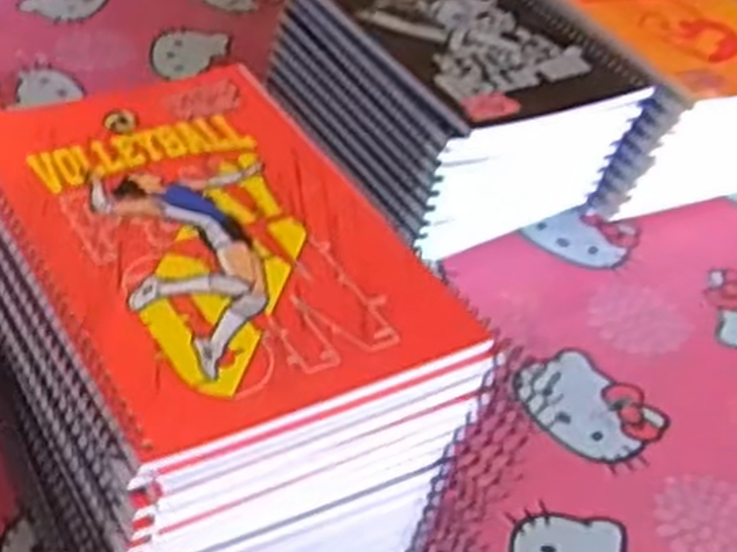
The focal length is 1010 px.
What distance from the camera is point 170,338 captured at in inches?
14.27

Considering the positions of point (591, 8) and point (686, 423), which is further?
point (591, 8)

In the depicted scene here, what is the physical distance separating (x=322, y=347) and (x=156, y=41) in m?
0.555

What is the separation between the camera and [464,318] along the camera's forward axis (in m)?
0.406

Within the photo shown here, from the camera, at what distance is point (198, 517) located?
360 mm

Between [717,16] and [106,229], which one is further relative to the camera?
[717,16]

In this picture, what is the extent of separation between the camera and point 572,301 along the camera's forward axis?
2.368ft

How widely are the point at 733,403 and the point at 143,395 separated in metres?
0.445

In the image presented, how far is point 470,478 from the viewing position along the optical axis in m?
0.437

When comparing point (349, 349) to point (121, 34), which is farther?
point (121, 34)

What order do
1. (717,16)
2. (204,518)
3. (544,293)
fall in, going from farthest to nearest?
(717,16) > (544,293) > (204,518)

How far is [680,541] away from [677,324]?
0.176 metres

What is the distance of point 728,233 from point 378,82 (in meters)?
0.300

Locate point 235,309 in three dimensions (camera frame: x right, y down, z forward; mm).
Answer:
(-50, 13, 381)

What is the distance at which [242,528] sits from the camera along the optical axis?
1.306 ft

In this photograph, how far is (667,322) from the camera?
72.1 centimetres

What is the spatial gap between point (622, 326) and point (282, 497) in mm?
374

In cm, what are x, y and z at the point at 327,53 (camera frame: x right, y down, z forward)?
(-3.0, -15.5, 71.8)

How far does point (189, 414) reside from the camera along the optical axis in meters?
0.342

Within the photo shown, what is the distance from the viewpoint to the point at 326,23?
2.347 ft

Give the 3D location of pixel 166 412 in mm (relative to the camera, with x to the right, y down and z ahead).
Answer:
(-69, 47, 340)

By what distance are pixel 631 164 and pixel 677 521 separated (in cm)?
25.6

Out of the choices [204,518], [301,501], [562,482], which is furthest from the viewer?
[562,482]
